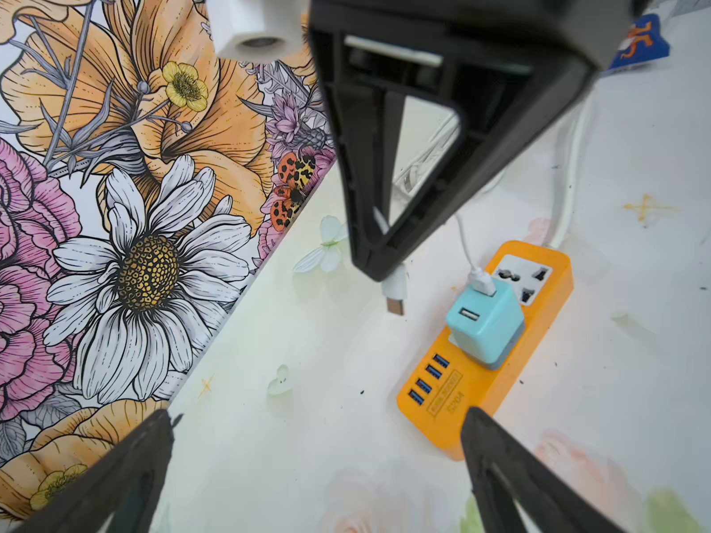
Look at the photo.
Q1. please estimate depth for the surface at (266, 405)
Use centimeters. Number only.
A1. 33.6

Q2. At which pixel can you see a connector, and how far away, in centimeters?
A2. (394, 295), 11.6cm

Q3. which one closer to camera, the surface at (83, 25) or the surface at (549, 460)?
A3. surface at (549, 460)

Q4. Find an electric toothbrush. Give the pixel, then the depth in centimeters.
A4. not in frame

